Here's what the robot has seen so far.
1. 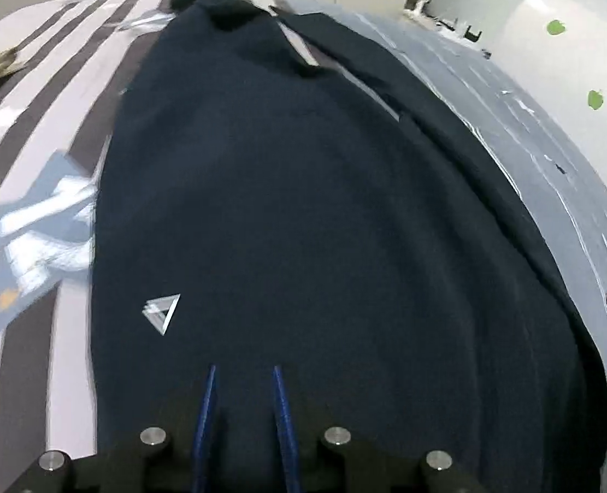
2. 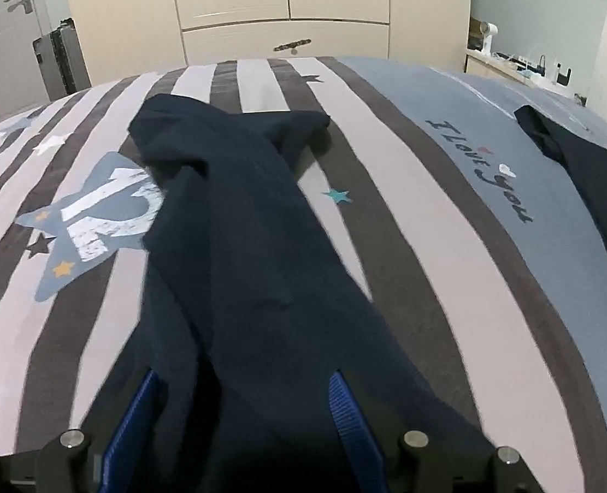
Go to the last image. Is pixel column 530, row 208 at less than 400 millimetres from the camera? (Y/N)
Y.

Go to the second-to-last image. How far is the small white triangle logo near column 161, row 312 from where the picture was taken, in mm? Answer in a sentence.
It's about 172 millimetres away.

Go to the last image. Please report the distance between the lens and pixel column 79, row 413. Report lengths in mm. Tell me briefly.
Estimated at 122 millimetres.

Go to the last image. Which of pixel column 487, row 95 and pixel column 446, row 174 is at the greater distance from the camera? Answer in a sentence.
That's pixel column 487, row 95.

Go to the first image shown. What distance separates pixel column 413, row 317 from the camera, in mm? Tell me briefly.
205 millimetres.

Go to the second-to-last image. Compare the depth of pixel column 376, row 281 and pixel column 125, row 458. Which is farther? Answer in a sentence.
I'd go with pixel column 376, row 281.

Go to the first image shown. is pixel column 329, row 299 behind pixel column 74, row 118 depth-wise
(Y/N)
N.

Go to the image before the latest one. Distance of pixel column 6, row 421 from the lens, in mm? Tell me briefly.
Depth: 120 millimetres.

